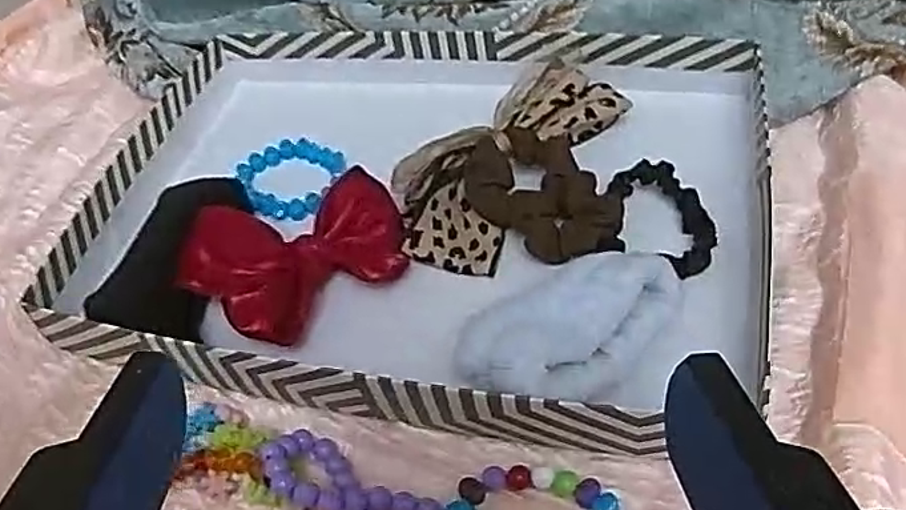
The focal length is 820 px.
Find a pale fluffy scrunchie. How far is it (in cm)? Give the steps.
Location: (579, 337)
Edges: (478, 313), (665, 332)
Size in the image = sqrt((665 - 478)**2 + (332 - 313)**2) = 188 px
Real size ~ 7.2 cm
Depth = focal length * real size / size in the image = 820 * 7.2 / 188 = 31.4 cm
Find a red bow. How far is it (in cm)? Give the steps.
Location: (269, 277)
Edges: (192, 291), (402, 234)
Size in the image = sqrt((402 - 192)**2 + (291 - 234)**2) = 218 px
Real size ~ 10.2 cm
Depth = focal length * real size / size in the image = 820 * 10.2 / 218 = 38.4 cm
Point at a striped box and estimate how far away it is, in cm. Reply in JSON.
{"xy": [587, 428], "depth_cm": 27.8}
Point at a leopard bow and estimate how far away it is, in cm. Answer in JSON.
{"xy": [556, 103], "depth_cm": 41.4}
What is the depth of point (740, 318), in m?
0.32
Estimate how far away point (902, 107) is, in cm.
37.5
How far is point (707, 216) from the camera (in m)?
0.35
